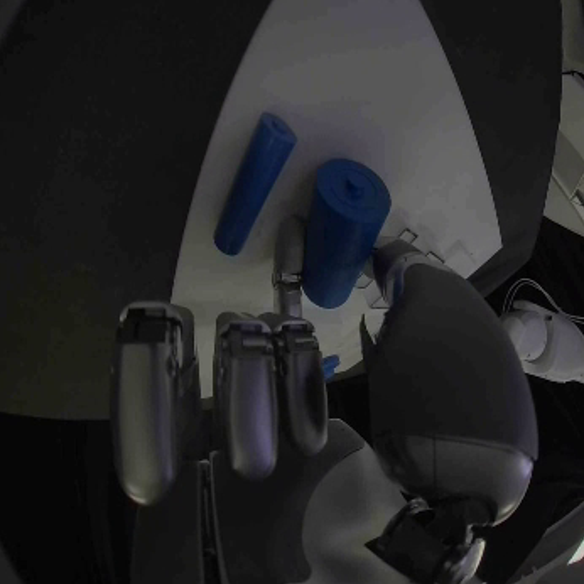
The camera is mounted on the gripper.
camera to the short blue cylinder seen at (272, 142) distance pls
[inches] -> 2.6in
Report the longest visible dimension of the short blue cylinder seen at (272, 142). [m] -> 0.048m
